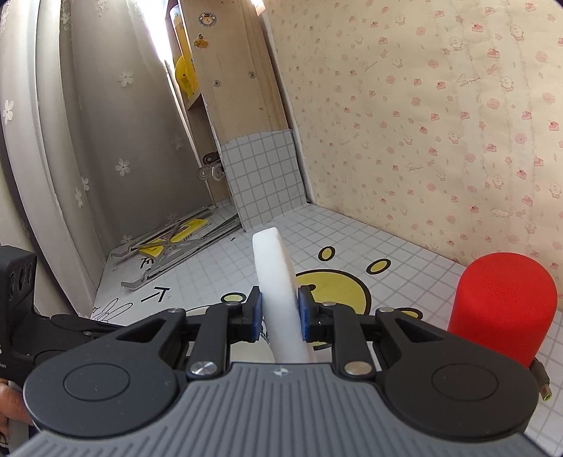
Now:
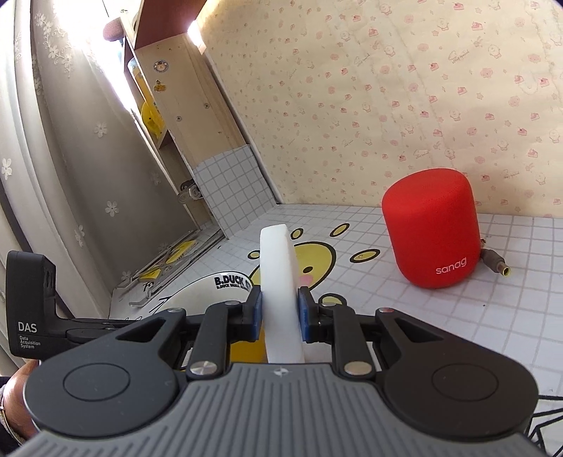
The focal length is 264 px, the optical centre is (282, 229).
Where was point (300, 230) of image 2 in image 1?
[331, 250]
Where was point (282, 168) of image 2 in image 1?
[325, 168]
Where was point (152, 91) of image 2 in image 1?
[191, 46]
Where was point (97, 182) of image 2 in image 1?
[112, 136]
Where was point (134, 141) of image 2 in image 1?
[162, 97]
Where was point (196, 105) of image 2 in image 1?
[240, 72]
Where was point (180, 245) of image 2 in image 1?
[190, 222]
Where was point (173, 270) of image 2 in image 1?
[177, 253]
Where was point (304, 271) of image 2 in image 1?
hidden
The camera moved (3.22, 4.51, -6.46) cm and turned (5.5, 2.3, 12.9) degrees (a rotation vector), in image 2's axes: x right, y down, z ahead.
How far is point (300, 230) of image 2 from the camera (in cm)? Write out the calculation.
In image 1: (331, 250)
Lens distortion: small
Without the rotation = (331, 250) rotated by (-5.5, -2.3, -12.9) degrees = (327, 265)
Shift in y = 265 - 230 = 35 px
Pixels from centre = 265 - 229 = 36 px
Depth = (focal length × move down - pixels from centre × move ahead) / shift = (264 × 4.51 - 36 × (-6.46)) / 35 = (1190.64 - (-232.56)) / 35 = 1423.2 / 35 = 40.7 cm
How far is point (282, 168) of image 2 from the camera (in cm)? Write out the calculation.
In image 1: (325, 168)
Lens distortion: small
Without the rotation = (325, 168) rotated by (-5.5, -2.3, -12.9) degrees = (302, 188)
Shift in x = 302 - 282 = 20 px
Pixels from centre = 302 - 282 = 20 px
Depth = (focal length × move right - pixels from centre × move ahead) / shift = (264 × 3.22 - 20 × (-6.46)) / 20 = (850.08 - (-129.2)) / 20 = 979.28 / 20 = 49.0 cm
